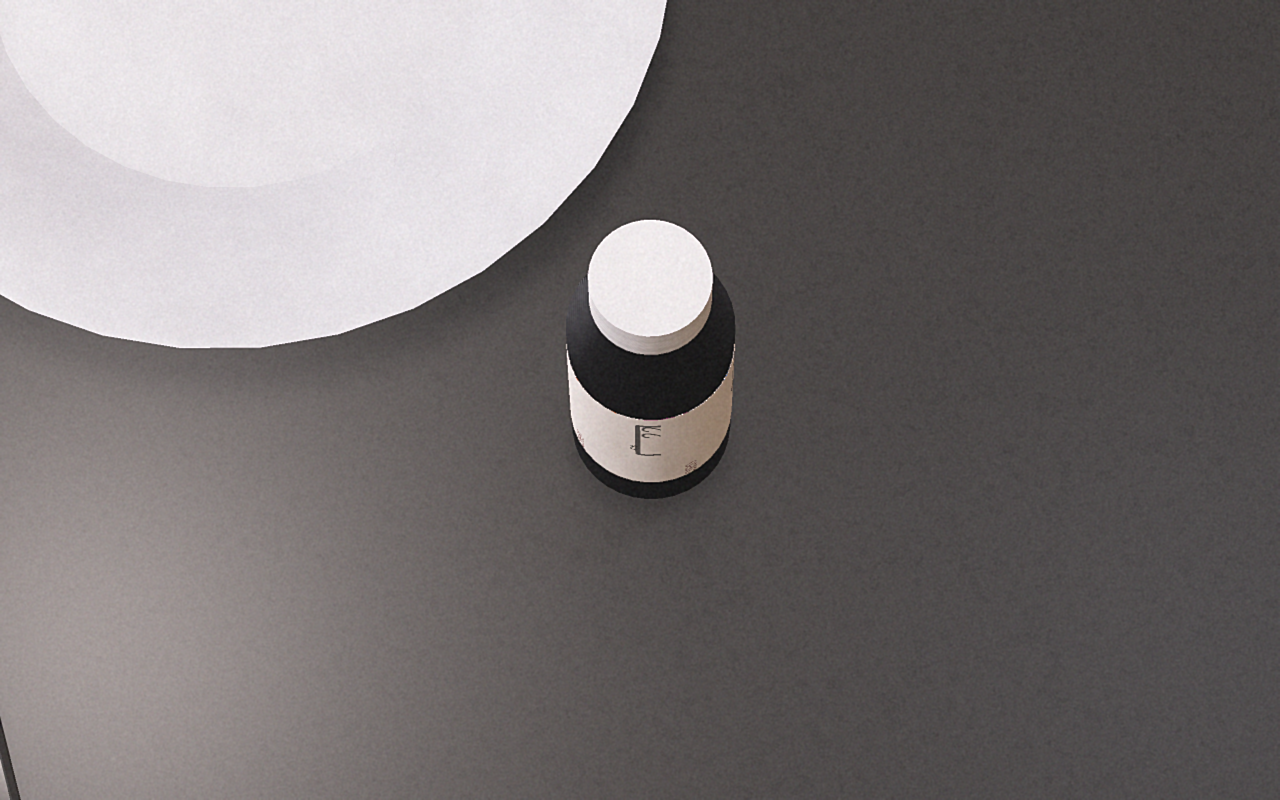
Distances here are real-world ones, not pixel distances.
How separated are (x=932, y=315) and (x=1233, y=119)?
0.102m

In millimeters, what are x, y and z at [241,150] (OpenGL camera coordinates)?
(-109, 68, -1059)

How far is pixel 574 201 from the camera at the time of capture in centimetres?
105.8

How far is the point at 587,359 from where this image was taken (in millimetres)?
956

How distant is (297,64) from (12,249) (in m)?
0.095

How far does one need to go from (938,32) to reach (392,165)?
0.511 ft

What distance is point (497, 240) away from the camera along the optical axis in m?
1.036

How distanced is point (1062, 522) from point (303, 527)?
201mm

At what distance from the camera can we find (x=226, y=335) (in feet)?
3.372

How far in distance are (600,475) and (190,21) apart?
175 mm

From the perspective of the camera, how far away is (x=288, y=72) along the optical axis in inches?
41.99

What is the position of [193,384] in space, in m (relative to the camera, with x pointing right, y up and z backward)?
(-0.120, 0.004, -1.041)

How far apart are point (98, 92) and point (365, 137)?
0.075m

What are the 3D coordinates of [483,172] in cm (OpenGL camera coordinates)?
(-4.2, 6.1, -104.8)

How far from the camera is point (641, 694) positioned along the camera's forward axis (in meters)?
1.013

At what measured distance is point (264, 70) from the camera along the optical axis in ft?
3.500

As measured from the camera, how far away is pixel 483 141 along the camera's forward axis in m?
1.052

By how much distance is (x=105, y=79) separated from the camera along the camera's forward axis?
3.498ft
